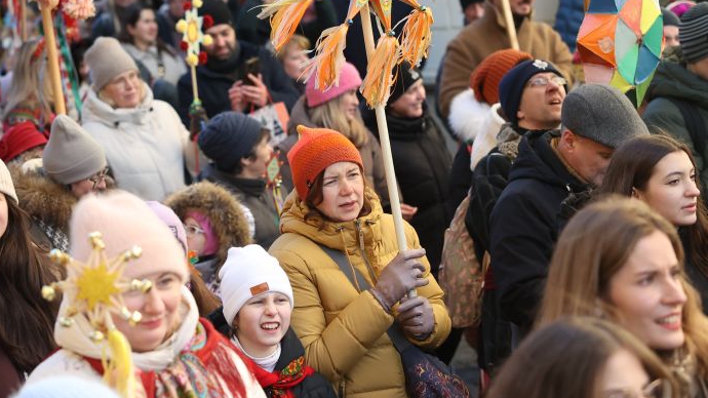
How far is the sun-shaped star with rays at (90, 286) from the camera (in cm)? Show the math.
Opposite edges: (96, 232), (96, 340)
Real span: about 23.9 cm
Span in the image = 340 - 232 = 108 px
Focal length: about 3100 px
Depth = focal length * real span / span in the image = 3100 * 23.9 / 108 = 686.0 cm
